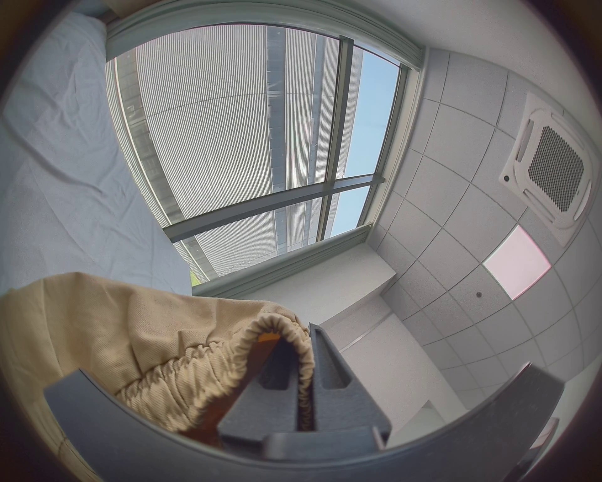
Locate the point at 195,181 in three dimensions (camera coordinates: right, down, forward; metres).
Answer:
(-0.809, -0.457, 1.080)

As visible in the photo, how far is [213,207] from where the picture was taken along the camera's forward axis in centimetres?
131.8

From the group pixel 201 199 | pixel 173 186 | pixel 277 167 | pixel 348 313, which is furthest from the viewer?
pixel 348 313

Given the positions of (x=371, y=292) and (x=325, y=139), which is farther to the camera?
(x=371, y=292)

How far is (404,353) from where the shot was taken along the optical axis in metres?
2.15

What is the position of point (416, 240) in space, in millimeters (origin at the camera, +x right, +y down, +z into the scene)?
(1569, -11, 1918)

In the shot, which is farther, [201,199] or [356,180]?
[356,180]

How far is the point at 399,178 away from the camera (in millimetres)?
1851

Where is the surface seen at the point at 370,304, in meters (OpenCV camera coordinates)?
(1.305, 1.180, 2.776)

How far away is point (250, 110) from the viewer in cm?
93.4

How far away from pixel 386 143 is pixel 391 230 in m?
1.24

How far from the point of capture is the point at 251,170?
127.5 centimetres

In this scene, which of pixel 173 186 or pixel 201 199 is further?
pixel 201 199

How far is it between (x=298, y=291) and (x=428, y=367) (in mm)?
2799

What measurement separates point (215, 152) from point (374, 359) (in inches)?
131.18

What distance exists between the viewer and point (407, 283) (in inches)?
87.98

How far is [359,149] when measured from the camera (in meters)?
1.69

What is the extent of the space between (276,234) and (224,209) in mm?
650

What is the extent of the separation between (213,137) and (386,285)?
304.0 centimetres

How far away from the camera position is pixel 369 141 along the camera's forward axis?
1676mm

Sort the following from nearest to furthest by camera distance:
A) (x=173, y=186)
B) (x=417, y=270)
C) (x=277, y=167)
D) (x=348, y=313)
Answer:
(x=173, y=186)
(x=277, y=167)
(x=417, y=270)
(x=348, y=313)

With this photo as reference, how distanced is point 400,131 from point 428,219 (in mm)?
1144

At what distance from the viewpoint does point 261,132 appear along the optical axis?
3.568 ft
